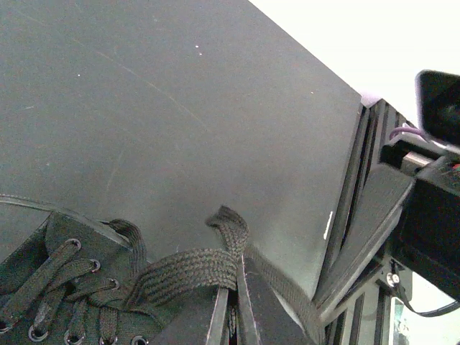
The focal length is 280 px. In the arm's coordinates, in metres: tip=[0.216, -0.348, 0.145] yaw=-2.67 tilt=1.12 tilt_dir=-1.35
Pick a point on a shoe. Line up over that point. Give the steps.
Shoe: pixel (50, 287)
Going straight down, the gripper lands at: (232, 272)
Gap right in the image: about -0.060 m
Gap up in the image: about 0.006 m, ignoring height (the point only appears below the landing spot because of the viewpoint)
Image right, in the arm's axes = (cos(yaw), sin(yaw)) = (cos(-2.67), sin(-2.67)) = (-0.891, -0.454)
Image up, in the arm's axes = (-sin(yaw), cos(yaw)) = (0.454, -0.891)
Move = gap right * image right + gap up * image up = -0.060 * (-0.891, -0.454) + 0.006 * (0.454, -0.891) = (0.056, 0.022) m
Goal = tip + move = (0.216, -0.348) + (0.056, 0.022) = (0.272, -0.326) m
Length of the move = sqrt(0.056^2 + 0.022^2) = 0.060 m
Lined up to begin with (within 0.02 m)? 0.060 >= 0.02, so no
